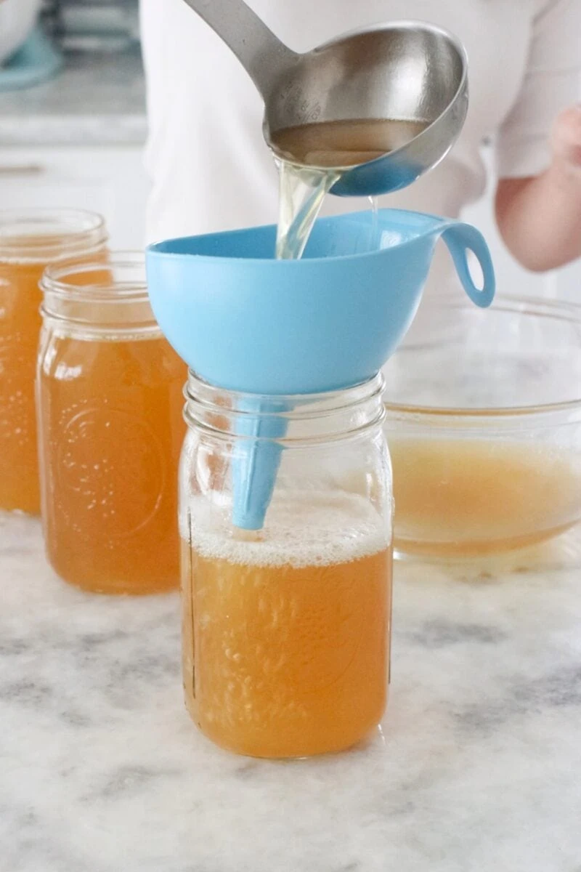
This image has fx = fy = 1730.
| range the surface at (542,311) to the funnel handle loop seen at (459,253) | 0.35 m |
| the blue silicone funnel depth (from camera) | 0.74 m |
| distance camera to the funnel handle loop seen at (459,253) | 0.82 m |
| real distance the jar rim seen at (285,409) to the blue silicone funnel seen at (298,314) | 0.06 m |
